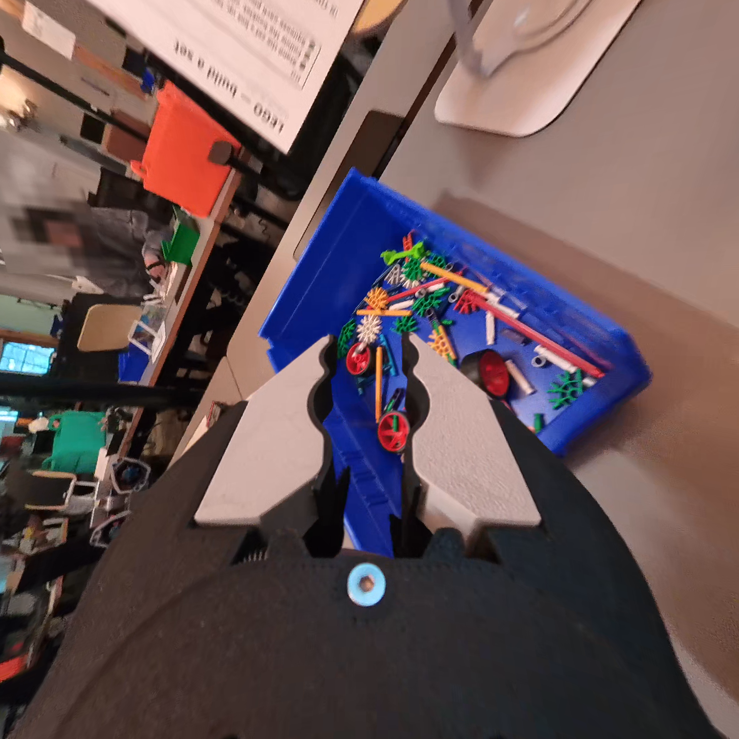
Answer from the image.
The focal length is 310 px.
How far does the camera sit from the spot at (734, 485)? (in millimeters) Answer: About 177 mm.
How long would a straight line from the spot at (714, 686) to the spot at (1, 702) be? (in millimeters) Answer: About 4862 mm.
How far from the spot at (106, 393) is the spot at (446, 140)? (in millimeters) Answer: About 860 mm.
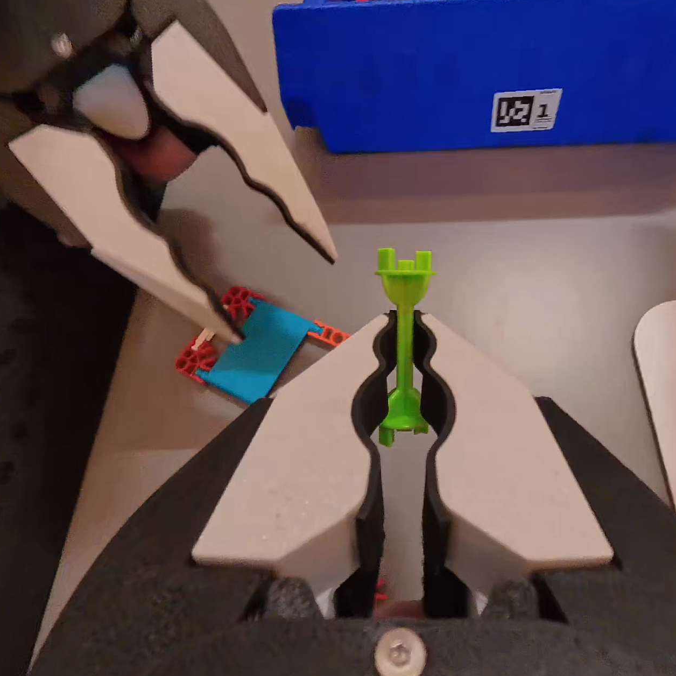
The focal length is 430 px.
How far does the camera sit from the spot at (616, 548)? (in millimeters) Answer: About 58 mm.
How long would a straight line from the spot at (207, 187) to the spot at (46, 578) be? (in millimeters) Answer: About 254 mm.
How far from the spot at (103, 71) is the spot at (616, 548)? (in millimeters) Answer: About 224 mm.
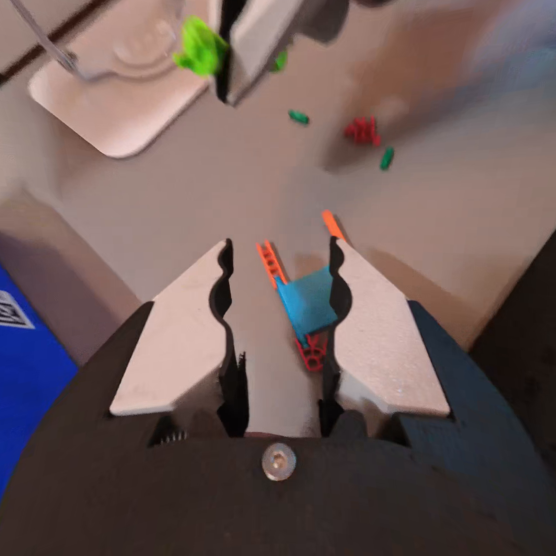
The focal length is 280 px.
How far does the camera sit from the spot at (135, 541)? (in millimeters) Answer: About 42 mm.
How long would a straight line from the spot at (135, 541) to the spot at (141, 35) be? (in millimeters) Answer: About 386 mm.
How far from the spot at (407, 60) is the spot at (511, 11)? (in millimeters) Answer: About 106 mm.
